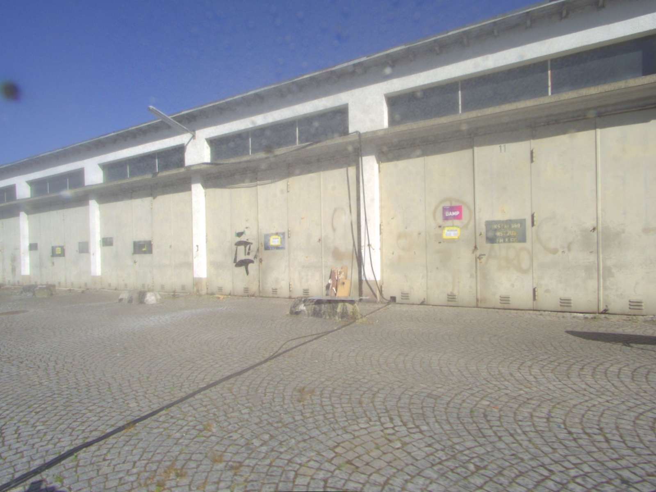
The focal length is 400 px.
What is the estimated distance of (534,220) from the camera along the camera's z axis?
8170mm

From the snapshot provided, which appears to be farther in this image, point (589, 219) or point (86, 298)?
point (86, 298)

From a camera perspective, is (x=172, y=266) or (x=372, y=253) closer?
(x=372, y=253)

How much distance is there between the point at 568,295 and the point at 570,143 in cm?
280

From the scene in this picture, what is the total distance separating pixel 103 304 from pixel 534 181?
10846 millimetres

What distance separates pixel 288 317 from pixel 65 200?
14.5 m

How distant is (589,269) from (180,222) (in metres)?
11.5

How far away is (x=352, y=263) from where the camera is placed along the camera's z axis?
10.2 metres

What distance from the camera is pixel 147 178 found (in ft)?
45.7

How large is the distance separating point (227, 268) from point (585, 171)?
940cm

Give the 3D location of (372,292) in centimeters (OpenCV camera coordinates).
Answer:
(107, 109, 975)

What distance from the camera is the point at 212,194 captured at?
41.6 ft

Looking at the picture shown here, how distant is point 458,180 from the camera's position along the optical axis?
29.1 feet

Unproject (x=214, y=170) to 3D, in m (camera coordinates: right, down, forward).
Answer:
(-3.55, -2.26, 12.44)

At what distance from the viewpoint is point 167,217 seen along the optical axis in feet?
45.2

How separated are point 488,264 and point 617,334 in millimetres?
2828

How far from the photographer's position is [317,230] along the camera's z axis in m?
10.7

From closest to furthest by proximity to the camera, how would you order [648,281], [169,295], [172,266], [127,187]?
[648,281]
[169,295]
[172,266]
[127,187]

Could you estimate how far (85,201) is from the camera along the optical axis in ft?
53.8

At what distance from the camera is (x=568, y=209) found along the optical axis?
7872 millimetres

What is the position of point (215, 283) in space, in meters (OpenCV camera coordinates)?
(-3.59, 1.13, 12.63)

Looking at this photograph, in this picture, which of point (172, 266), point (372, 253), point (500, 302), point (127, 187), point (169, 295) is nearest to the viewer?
point (500, 302)

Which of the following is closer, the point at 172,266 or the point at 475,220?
the point at 475,220
